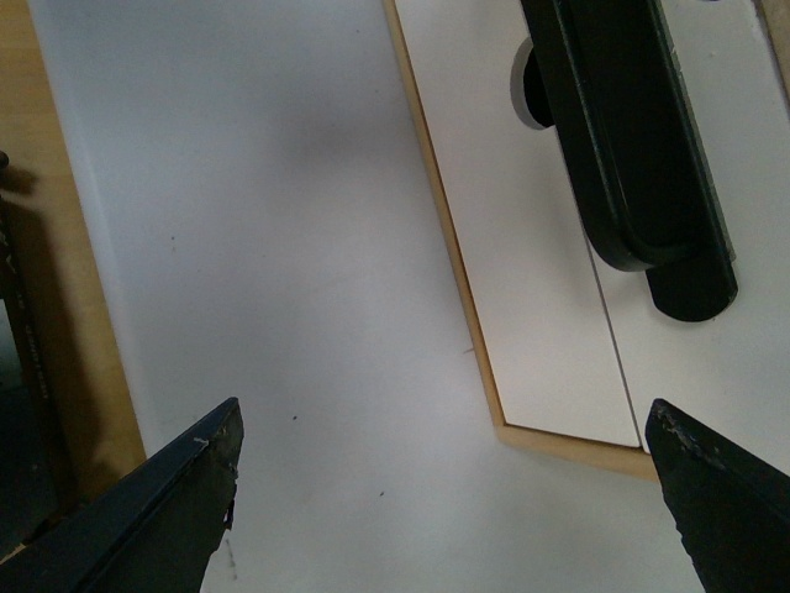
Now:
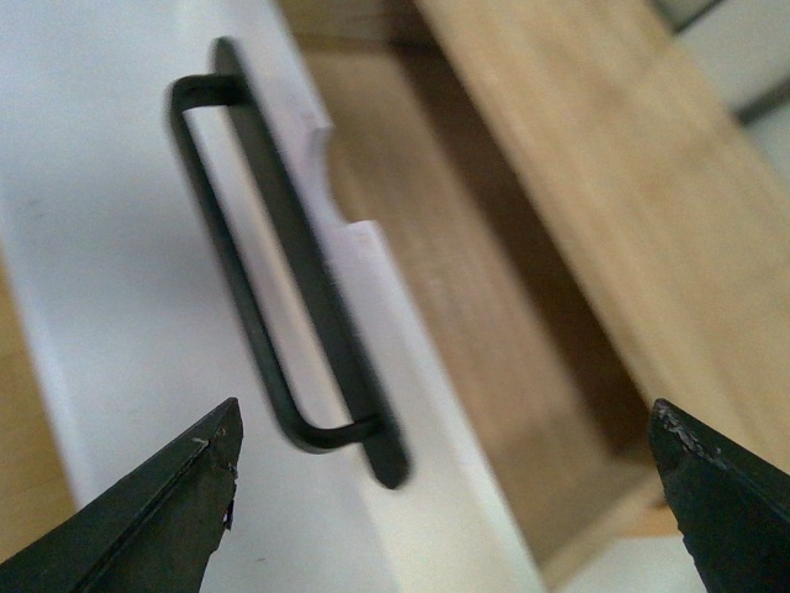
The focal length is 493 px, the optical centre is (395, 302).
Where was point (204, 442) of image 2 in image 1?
on the gripper
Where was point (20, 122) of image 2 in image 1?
out of view
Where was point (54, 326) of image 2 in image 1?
[91, 126]
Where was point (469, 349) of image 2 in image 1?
hidden
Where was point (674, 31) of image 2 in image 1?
out of view
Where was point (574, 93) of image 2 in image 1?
out of view
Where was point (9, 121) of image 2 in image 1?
out of view
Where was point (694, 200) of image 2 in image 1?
out of view
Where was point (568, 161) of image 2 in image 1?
out of view
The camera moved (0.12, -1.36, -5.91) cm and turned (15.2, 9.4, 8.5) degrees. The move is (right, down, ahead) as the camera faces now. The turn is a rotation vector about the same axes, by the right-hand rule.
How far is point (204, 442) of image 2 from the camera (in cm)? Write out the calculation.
Same point in image 1: it moves with the camera, so can't triangulate
Depth by eye ≈ 8.2 cm
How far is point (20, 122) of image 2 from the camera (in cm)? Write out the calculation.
Same point in image 1: out of view, so can't triangulate
Depth by eye ≈ 33.5 cm
